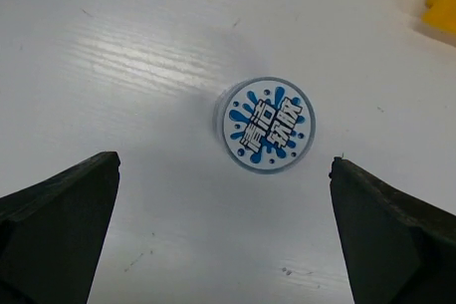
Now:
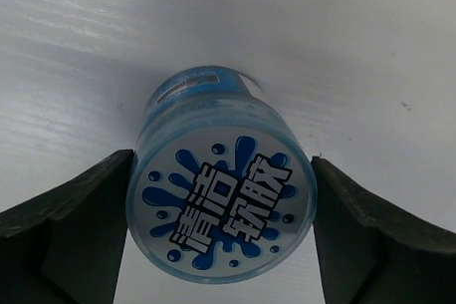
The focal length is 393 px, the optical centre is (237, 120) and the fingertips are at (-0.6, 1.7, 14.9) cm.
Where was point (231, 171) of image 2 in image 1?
[272, 105]
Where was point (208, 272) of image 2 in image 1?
[257, 165]
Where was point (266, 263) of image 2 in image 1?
[288, 163]
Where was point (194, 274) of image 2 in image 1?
[250, 166]
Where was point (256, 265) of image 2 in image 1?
[283, 164]
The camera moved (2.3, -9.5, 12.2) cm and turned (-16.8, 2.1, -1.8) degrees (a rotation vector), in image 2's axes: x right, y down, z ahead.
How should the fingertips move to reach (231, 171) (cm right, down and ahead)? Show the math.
In image 1: (272, 105)
Lens distortion: small
With the camera's turn undone = (272, 105) rotated by (16.8, -2.1, 1.8) degrees = (261, -14)
Parallax in y = -14 - 171 = -185 px
Pixels from centre = -14 - 120 = -134 px
Depth = (focal length * move down - pixels from centre * move ahead) / parallax = (393 * (-9.5) - (-134) * 12.2) / (-185) = (-3733.5 - (-1634.8)) / (-185) = -2098.7 / (-185) = 11.3 cm
Right of the camera = (x - centre x) * depth / focal length = (231 - 237) * 11.3 / 393 = -0.2 cm
Down from the camera = (y - centre y) * depth / focal length = (171 - 120) * 11.3 / 393 = 1.5 cm
From the fingertips = (right, down, depth) - fingertips = (-0.2, 1.5, 11.3) - (-0.6, 1.7, 14.9) = (0.4, -0.2, -3.6) cm
If I closed now, would that point be between the fingertips? no
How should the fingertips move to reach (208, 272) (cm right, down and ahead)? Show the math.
In image 1: (257, 165)
Lens distortion: small
With the camera's turn undone = (257, 165) rotated by (16.8, -2.1, 1.8) degrees = (243, 49)
Parallax in y = 49 - 272 = -223 px
Pixels from centre = 49 - 120 = -71 px
Depth = (focal length * move down - pixels from centre * move ahead) / parallax = (393 * (-9.5) - (-71) * 12.2) / (-223) = (-3733.5 - (-866.2)) / (-223) = -2867.3 / (-223) = 12.9 cm
Right of the camera = (x - centre x) * depth / focal length = (208 - 237) * 12.9 / 393 = -1.0 cm
Down from the camera = (y - centre y) * depth / focal length = (272 - 120) * 12.9 / 393 = 5.0 cm
From the fingertips = (right, down, depth) - fingertips = (-1.0, 5.0, 12.9) - (-0.6, 1.7, 14.9) = (-0.4, 3.3, -2.0) cm
If I closed now, would that point be between the fingertips? maybe
